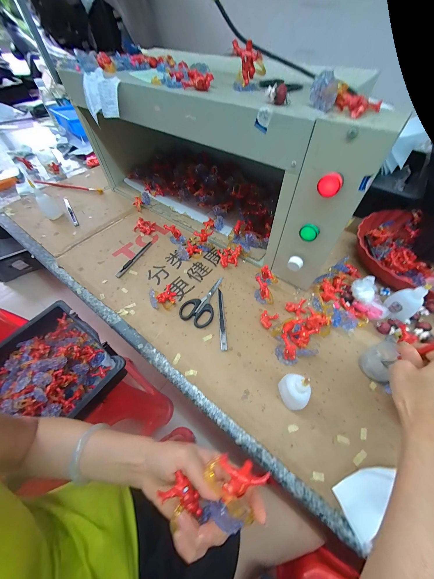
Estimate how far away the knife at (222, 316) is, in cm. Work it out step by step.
Edge pixels: (220, 289), (224, 351)
Real size across the line of sight ≈ 11.8 cm
Size in pixels = √((224 - 220)² + (351 - 289)²) = 62 px
Focal length ≈ 210 px
Depth = focal length · real size / size in pixels = 210 · 11.8 / 62 = 40.0 cm
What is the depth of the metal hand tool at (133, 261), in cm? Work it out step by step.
Edge pixels: (151, 241), (116, 277)
Real size across the line of sight ≈ 11.9 cm
Size in pixels = √((151 - 116)² + (277 - 241)²) = 50 px
Depth = focal length · real size / size in pixels = 210 · 11.9 / 50 = 50.0 cm
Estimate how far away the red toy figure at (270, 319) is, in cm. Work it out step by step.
Edge pixels: (276, 313), (264, 328)
Real size across the line of sight ≈ 3.6 cm
Size in pixels = √((276 - 264)² + (328 - 313)²) = 19 px
Depth = focal length · real size / size in pixels = 210 · 3.6 / 19 = 39.8 cm
